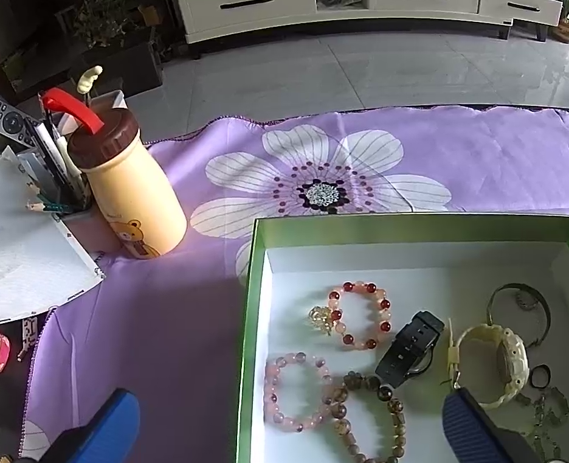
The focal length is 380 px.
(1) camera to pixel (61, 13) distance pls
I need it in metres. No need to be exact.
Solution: approx. 2.6 m
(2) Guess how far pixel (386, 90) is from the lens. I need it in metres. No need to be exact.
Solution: approx. 1.3 m
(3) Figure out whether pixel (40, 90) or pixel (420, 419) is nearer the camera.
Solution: pixel (420, 419)
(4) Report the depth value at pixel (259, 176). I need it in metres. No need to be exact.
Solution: approx. 0.4 m
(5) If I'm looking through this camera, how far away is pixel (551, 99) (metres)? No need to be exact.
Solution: approx. 1.3 m
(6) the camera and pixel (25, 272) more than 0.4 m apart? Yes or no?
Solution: no
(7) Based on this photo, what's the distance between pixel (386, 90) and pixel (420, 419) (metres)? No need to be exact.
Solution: approx. 1.3 m
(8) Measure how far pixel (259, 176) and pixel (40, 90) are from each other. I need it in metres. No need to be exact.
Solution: approx. 2.4 m
